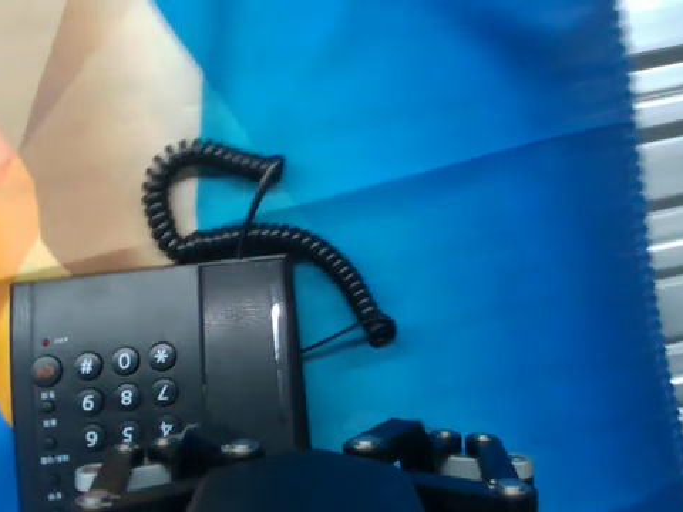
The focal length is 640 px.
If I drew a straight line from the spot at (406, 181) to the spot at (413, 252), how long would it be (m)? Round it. The distance from the spot at (406, 181) to the spot at (413, 252) is 0.04m.
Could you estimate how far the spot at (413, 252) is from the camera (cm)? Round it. The spot at (413, 252) is at a depth of 32cm.
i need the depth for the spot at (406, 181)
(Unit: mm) The spot at (406, 181) sits 322mm from the camera.
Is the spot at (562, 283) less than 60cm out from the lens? yes
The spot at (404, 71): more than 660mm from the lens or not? no
